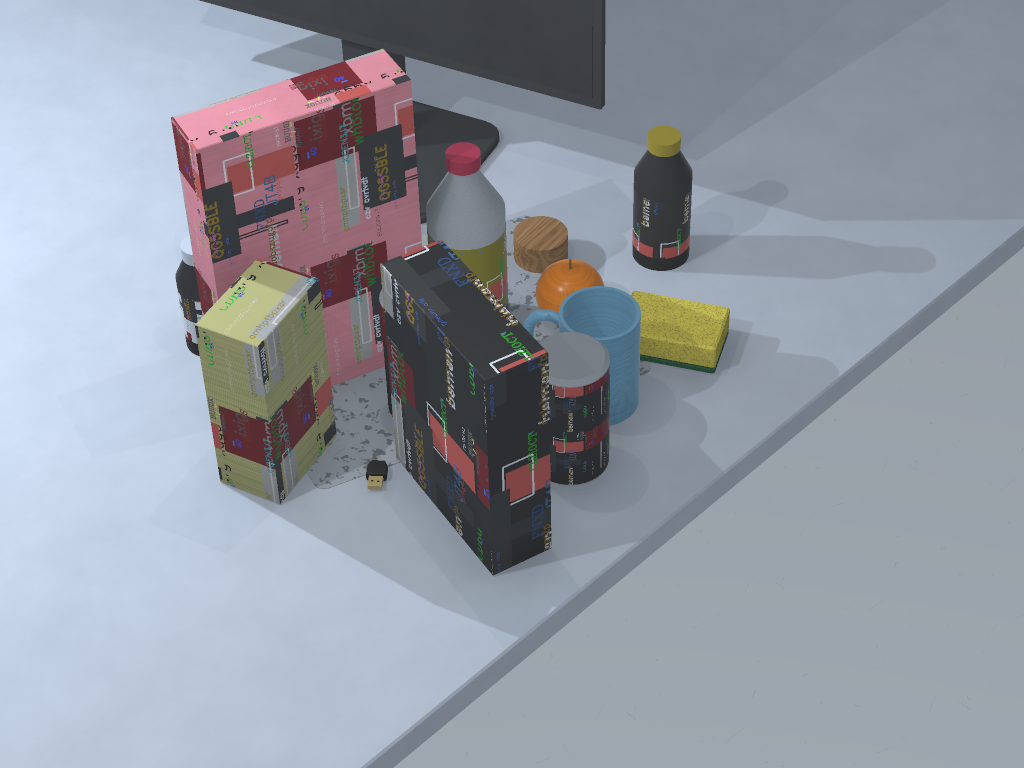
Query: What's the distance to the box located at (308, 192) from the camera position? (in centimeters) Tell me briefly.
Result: 178 cm from the camera.
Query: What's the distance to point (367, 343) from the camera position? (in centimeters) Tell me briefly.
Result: 192 cm from the camera.
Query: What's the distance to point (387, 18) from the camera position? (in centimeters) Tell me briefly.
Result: 205 cm from the camera.
